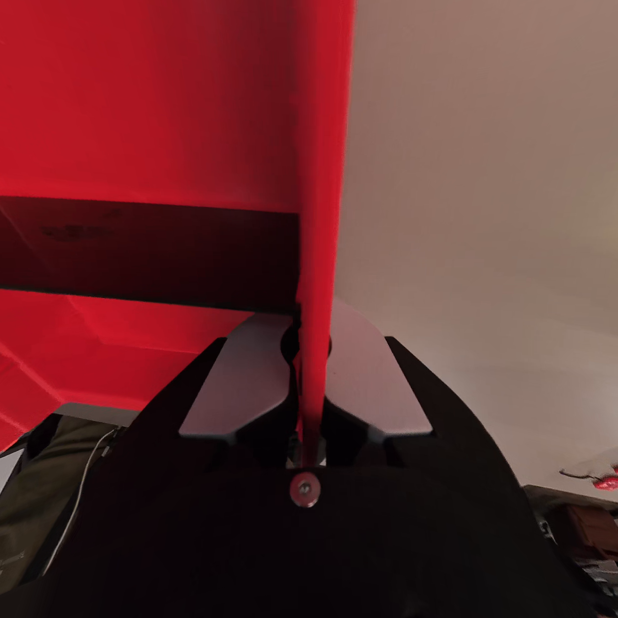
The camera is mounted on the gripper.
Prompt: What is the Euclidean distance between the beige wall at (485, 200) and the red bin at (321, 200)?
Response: Approximately 11.6 centimeters

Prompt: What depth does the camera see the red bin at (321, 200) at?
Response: Approximately 4.7 centimeters

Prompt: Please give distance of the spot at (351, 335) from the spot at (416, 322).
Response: Approximately 10.0 centimeters

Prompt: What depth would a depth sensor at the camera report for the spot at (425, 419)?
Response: Approximately 6.7 centimeters

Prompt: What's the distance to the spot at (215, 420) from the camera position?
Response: Approximately 6.7 centimeters

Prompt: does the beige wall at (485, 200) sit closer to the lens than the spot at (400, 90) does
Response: No

